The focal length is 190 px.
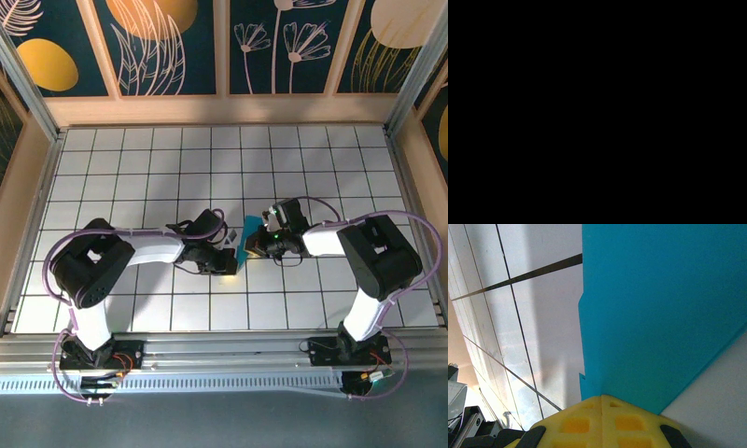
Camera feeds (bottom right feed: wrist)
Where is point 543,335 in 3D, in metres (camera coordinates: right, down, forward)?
(-0.037, -0.002, 0.127)

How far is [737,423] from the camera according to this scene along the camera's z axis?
50 millimetres

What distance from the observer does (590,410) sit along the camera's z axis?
0.244 feet

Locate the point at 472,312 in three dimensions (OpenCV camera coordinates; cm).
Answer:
(-21.2, -4.4, 31.2)

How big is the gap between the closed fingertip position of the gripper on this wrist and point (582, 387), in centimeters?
1.7

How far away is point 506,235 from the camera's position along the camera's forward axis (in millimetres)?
128

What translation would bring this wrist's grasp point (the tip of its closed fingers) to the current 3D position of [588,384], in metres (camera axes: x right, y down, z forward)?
(-0.006, -0.010, 0.003)

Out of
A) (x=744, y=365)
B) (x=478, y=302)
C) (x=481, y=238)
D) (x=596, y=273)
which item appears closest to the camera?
(x=744, y=365)

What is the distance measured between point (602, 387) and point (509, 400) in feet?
0.846

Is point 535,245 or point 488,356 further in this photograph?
point 488,356

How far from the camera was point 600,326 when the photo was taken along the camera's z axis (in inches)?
2.98

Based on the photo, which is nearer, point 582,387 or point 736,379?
point 736,379

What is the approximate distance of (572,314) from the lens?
94 millimetres

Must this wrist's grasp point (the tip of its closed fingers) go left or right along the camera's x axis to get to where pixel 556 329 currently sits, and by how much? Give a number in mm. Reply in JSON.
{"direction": "left", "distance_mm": 27}

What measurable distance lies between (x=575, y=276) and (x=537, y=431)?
65 millimetres

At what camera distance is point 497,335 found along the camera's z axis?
225 mm

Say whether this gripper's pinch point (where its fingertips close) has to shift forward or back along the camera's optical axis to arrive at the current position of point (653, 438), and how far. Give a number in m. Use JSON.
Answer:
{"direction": "back", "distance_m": 0.036}

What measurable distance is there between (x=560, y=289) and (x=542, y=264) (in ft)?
0.068

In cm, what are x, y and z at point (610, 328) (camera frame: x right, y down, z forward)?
(0.5, -0.4, 7.2)

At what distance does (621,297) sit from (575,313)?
35 millimetres

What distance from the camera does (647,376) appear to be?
6.6 cm

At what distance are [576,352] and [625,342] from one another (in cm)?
4.0

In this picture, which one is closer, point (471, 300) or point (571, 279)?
point (571, 279)

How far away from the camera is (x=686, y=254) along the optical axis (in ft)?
0.150

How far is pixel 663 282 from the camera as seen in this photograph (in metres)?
0.052

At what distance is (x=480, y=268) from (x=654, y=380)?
220 mm

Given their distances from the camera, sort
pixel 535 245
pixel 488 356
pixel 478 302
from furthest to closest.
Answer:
pixel 488 356 → pixel 478 302 → pixel 535 245
